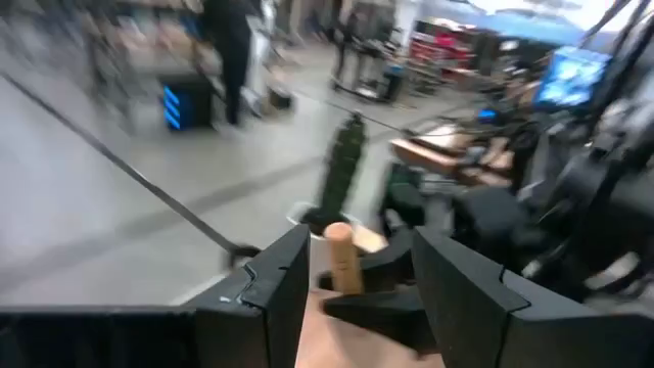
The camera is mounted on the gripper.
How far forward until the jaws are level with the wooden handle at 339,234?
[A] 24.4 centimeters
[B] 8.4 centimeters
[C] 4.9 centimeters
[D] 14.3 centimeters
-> B
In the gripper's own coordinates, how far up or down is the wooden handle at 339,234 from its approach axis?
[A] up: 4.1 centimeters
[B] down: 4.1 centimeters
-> B
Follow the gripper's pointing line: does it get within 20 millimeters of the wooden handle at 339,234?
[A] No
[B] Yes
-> A
